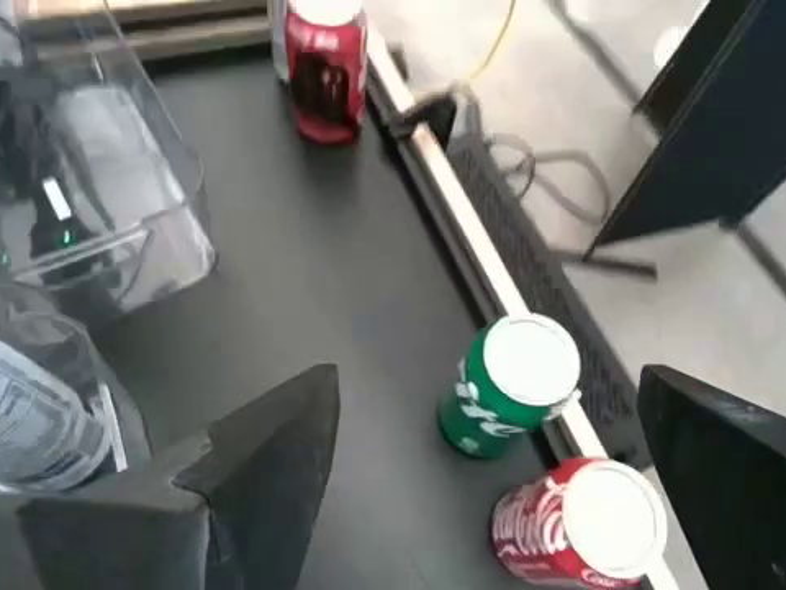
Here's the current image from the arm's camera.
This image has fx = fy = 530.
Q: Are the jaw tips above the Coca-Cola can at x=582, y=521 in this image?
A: yes
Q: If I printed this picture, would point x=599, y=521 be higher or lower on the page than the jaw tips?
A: lower
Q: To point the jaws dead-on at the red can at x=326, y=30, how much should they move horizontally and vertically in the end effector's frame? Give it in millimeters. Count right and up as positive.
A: -96, +103
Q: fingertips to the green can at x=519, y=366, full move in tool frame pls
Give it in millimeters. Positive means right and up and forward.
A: +32, -78, +155
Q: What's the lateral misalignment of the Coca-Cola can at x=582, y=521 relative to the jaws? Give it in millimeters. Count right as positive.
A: +59
